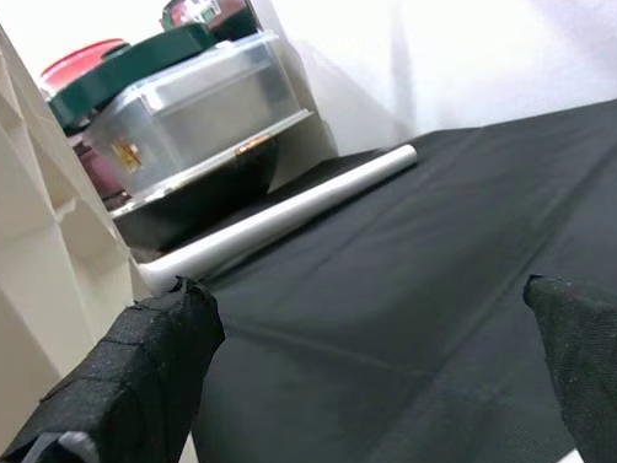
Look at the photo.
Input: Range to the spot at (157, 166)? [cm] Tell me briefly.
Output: About 78.1 cm.
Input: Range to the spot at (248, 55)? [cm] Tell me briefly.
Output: About 74.6 cm.
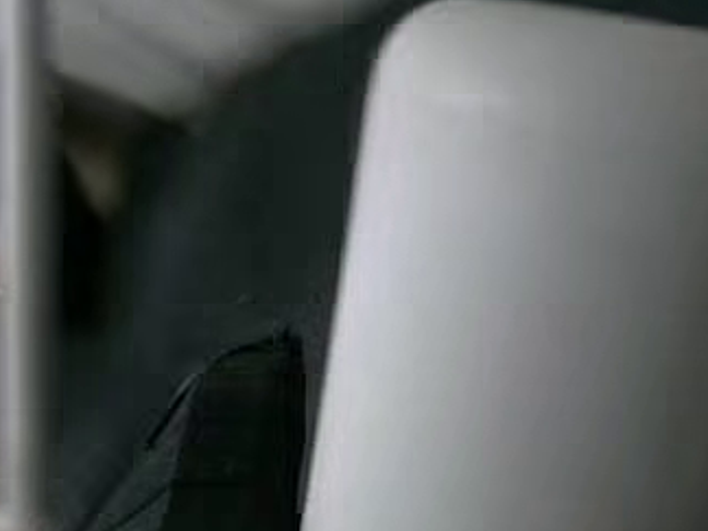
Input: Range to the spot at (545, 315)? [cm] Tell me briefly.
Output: About 5.2 cm.
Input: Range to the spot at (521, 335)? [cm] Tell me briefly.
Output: About 5.2 cm.
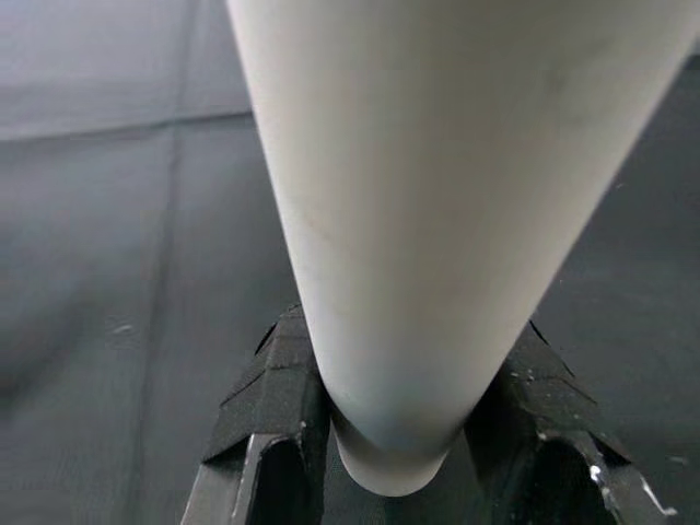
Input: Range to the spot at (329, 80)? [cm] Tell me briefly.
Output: About 4.1 cm.
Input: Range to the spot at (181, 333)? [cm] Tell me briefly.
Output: About 16.7 cm.
